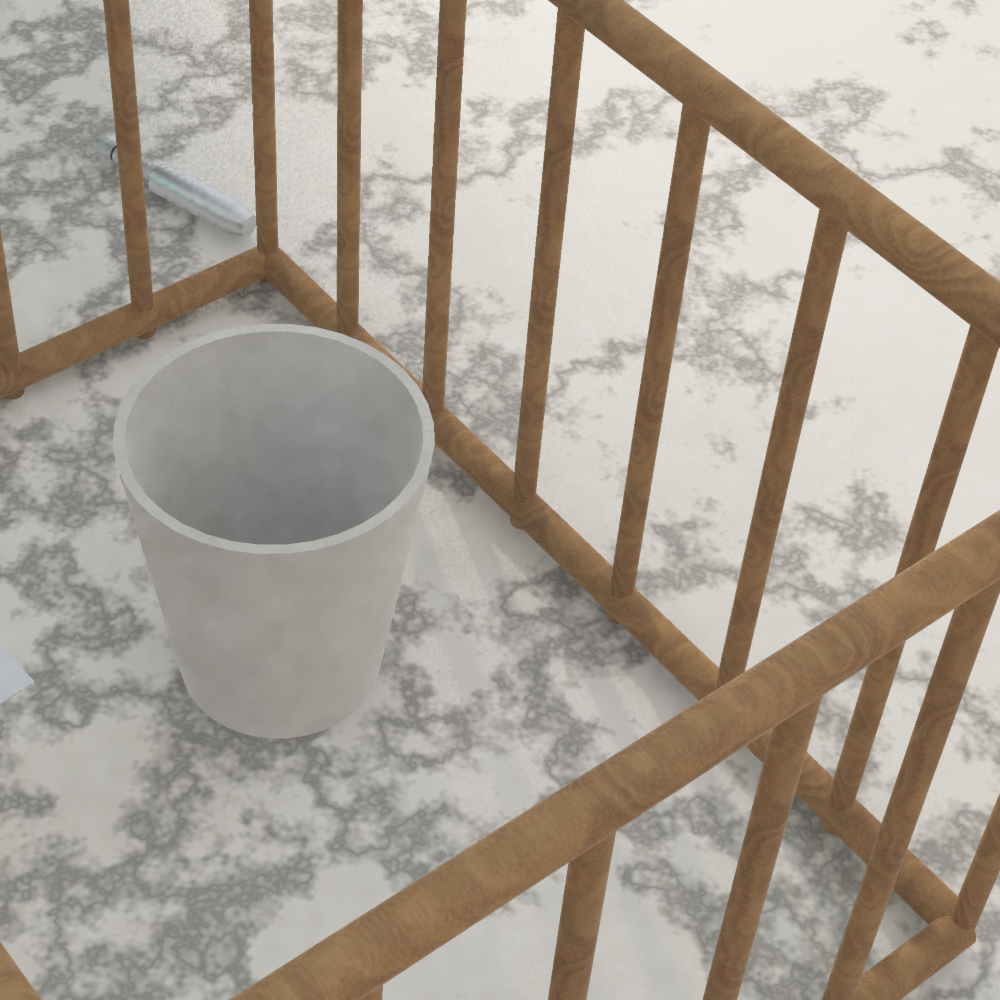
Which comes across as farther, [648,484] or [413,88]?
[413,88]

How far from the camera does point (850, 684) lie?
628 mm

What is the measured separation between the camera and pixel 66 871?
1.870 ft

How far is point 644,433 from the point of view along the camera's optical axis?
0.578 metres

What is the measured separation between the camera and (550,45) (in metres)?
0.833

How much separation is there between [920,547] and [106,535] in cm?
26.4

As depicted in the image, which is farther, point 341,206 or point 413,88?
point 413,88

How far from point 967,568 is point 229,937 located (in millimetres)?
249

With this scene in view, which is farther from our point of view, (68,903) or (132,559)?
(132,559)

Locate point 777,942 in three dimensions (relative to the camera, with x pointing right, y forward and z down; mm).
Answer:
(74, 568, 118)

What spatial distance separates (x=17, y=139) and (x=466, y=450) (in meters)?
0.229

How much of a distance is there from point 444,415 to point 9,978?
0.367m

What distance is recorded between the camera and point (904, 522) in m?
0.673

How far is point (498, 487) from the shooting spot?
2.157 ft

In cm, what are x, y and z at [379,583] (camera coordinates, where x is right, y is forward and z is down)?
(-3.2, 55.9, 2.2)

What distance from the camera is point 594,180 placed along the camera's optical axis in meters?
0.779

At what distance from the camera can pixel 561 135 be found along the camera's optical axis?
549 millimetres
